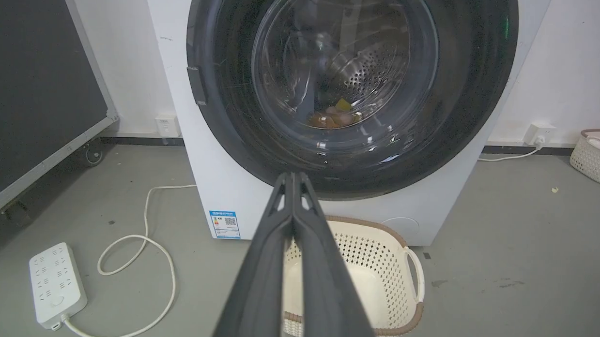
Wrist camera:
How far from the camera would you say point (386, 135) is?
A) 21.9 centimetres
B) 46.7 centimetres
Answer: B
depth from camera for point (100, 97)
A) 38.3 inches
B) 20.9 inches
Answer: A
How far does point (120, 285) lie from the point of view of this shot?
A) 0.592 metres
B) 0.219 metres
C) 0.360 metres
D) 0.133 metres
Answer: A
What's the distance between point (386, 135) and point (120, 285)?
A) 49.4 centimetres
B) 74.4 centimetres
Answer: B
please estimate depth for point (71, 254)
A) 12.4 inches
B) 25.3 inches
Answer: B
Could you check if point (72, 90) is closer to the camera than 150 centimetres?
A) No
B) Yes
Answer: B
